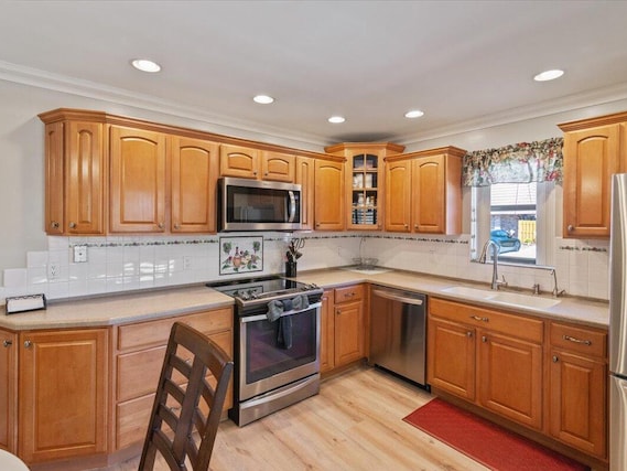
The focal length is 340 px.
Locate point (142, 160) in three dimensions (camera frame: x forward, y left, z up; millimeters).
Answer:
(2429, 1227, 538)

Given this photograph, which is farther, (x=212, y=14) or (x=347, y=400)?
(x=347, y=400)

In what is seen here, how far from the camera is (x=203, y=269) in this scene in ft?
10.1

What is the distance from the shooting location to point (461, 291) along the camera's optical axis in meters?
3.13

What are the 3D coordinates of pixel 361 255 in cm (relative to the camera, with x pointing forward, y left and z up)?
(441, -62, -25)

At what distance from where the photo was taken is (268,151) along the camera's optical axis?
10.2 feet

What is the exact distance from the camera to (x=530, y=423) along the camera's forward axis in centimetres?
238

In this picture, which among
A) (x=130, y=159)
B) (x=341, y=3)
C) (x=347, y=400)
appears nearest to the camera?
(x=341, y=3)

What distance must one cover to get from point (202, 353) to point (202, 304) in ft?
4.64

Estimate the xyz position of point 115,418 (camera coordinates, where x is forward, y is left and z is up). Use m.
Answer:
(2.09, 1.23, -1.13)

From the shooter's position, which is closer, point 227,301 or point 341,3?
point 341,3

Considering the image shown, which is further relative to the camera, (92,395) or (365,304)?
(365,304)

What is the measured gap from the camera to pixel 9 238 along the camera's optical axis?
223 cm

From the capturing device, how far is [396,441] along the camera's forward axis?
2.39 meters

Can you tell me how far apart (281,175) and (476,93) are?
173cm

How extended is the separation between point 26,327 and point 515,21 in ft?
9.99

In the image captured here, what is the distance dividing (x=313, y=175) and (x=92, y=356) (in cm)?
241

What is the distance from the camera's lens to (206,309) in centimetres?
244

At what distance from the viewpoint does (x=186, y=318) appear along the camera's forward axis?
7.70 feet

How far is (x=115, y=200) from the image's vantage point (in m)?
2.32

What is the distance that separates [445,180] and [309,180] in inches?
52.0

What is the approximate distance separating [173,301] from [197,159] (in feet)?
3.64

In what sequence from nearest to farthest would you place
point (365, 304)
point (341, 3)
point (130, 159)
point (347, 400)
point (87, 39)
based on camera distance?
point (341, 3), point (87, 39), point (130, 159), point (347, 400), point (365, 304)
